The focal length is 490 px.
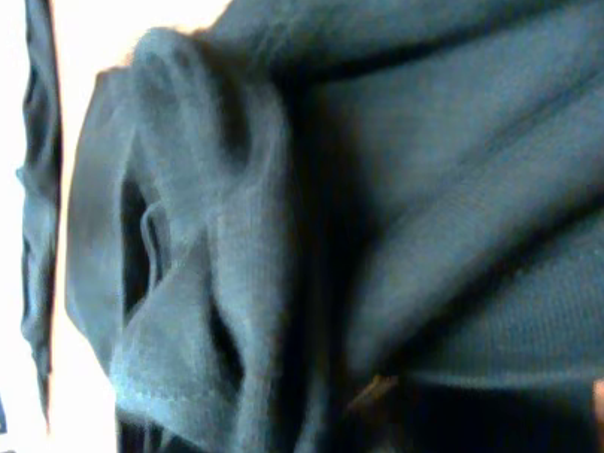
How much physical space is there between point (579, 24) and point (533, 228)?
40mm

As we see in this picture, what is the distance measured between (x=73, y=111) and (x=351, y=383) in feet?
1.340

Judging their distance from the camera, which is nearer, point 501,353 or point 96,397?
point 501,353

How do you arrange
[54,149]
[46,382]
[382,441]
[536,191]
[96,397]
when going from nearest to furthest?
[382,441]
[536,191]
[96,397]
[54,149]
[46,382]

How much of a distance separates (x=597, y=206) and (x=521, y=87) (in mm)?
28

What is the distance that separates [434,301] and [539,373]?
2.3cm

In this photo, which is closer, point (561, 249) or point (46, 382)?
point (561, 249)

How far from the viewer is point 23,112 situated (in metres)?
0.462

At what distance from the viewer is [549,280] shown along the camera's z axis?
0.092m

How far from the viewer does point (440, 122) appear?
0.360ft

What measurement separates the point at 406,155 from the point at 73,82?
39.0 cm

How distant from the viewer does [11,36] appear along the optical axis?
0.498 meters

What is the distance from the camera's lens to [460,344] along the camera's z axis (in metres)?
0.099

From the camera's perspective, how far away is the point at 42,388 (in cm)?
53.9

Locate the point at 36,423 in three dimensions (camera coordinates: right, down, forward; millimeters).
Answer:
(-330, 246, 583)

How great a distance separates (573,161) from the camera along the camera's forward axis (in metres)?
0.088

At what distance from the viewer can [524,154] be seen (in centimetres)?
9.4

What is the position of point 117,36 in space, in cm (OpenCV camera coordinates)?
(-12.8, -13.1, 33.1)

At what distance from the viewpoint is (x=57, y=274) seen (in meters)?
0.480

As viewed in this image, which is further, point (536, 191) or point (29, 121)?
point (29, 121)

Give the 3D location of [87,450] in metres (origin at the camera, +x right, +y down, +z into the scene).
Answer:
(-0.188, 0.197, 0.412)

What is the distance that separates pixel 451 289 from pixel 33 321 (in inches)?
21.09

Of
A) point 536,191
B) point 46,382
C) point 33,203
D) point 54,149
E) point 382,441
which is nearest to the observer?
point 382,441
